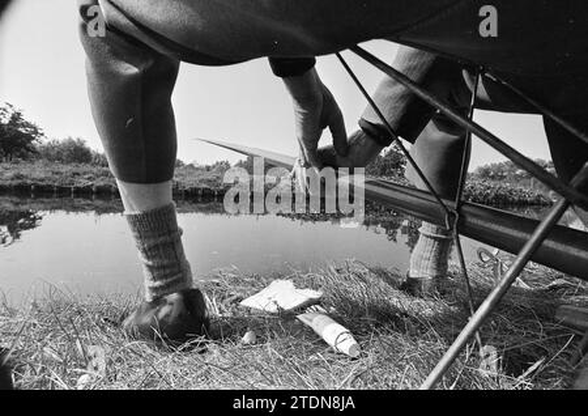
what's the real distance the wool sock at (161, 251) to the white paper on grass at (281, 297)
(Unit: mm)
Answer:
Around 371 millimetres
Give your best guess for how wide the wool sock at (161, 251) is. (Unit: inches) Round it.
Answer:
Around 3 inches
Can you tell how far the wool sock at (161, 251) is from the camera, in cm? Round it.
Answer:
Around 102 centimetres
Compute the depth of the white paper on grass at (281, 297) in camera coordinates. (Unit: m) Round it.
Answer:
Around 1.30 metres
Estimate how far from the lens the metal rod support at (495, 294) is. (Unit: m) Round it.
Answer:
Around 0.65 metres
